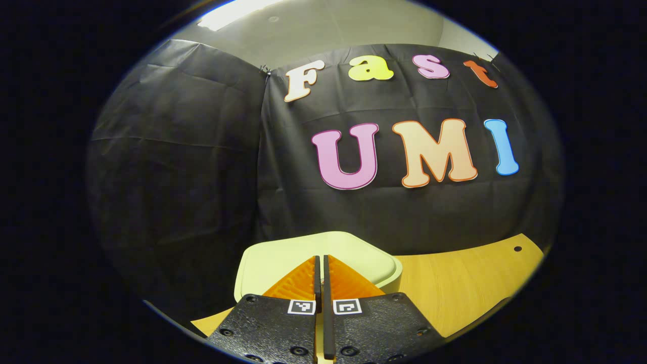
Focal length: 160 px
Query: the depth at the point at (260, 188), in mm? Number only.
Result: 806
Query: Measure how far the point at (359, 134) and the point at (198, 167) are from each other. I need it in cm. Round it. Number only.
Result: 66
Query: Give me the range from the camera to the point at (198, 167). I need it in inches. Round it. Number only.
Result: 18
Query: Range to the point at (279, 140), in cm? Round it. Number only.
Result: 80
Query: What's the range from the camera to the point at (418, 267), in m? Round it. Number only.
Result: 0.42
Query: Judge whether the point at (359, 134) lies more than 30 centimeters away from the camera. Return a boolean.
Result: True
